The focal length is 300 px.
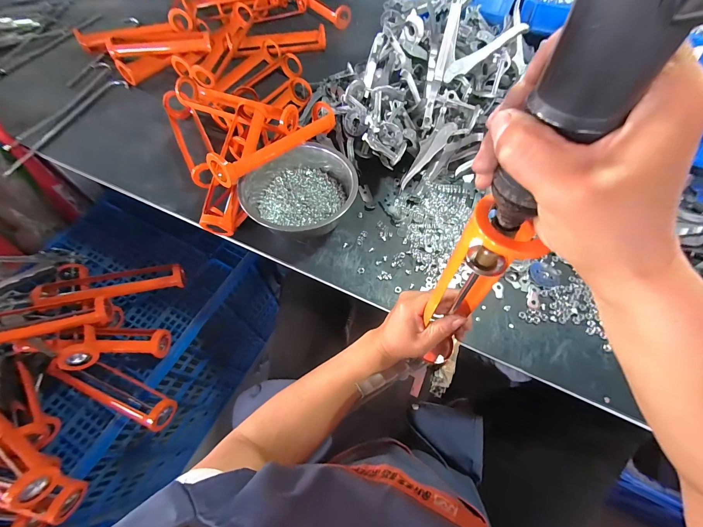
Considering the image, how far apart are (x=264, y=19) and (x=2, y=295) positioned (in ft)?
3.06

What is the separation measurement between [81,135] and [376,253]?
69.6cm

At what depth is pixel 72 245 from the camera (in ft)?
2.35

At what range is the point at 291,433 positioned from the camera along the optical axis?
0.35m

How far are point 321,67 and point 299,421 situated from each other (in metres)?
0.84

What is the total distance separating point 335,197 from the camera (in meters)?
0.52

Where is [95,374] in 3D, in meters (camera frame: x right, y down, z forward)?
(-0.517, 0.225, 0.604)

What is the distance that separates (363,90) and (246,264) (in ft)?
1.46

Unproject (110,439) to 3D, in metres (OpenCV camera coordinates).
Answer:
(-0.427, 0.312, 0.530)

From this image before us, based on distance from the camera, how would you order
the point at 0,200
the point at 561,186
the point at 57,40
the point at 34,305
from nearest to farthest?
the point at 561,186
the point at 34,305
the point at 0,200
the point at 57,40

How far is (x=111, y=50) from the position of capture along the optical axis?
70.3 cm

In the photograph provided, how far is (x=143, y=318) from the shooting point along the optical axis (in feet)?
2.12

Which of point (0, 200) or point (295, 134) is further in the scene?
point (0, 200)

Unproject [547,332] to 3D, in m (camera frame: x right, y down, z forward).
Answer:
(0.289, 0.101, 0.440)

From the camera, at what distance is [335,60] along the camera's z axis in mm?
817

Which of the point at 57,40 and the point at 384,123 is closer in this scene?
the point at 384,123

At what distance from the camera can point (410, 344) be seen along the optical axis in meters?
0.33

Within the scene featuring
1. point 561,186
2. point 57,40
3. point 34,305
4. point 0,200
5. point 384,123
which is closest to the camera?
point 561,186

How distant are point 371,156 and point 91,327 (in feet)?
2.02

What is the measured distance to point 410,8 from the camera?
1.884ft

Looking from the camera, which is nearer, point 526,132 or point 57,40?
point 526,132

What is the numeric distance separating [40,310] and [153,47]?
0.68m

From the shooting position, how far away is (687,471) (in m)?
0.20
